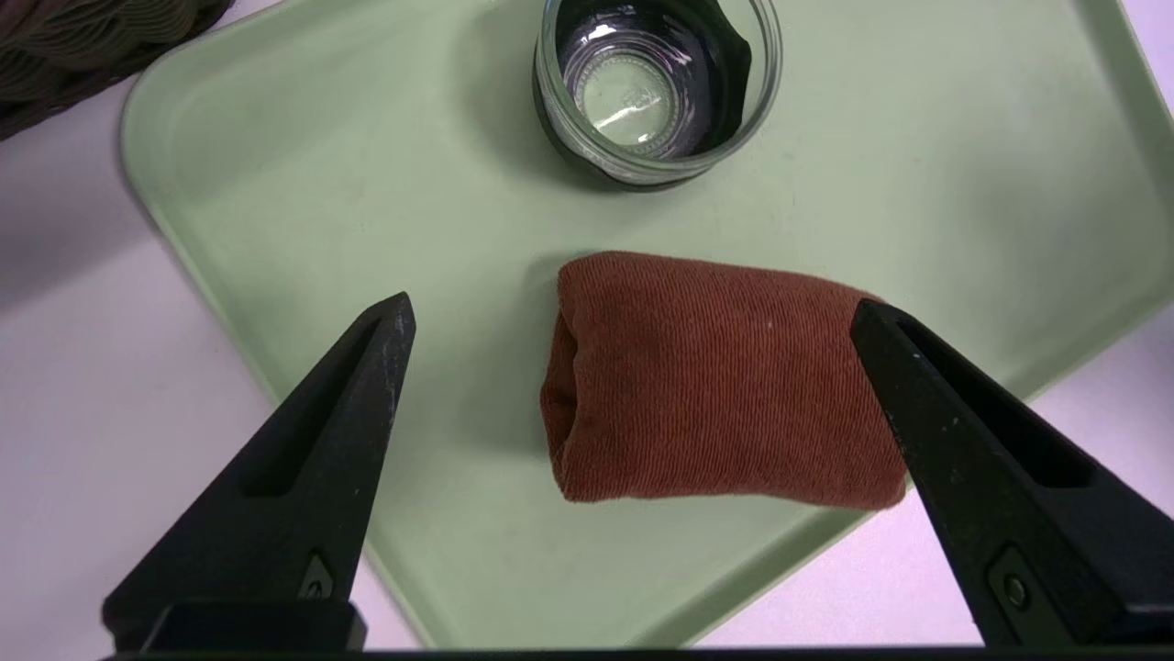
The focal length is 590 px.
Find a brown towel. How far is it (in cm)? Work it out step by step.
Location: (707, 396)
Edges: (721, 493), (727, 265)
Size in the image = sqrt((727 - 721)^2 + (493 - 265)^2) = 228 px
Real size ≈ 7.0 cm
Depth = focal length * real size / size in the image = 590 * 7.0 / 228 = 18.1 cm
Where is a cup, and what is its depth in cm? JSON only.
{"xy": [658, 70], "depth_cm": 22.2}
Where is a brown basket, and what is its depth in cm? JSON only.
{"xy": [75, 42], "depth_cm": 14.5}
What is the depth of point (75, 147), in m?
0.19
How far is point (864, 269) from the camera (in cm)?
24.3
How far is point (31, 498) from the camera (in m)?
0.19
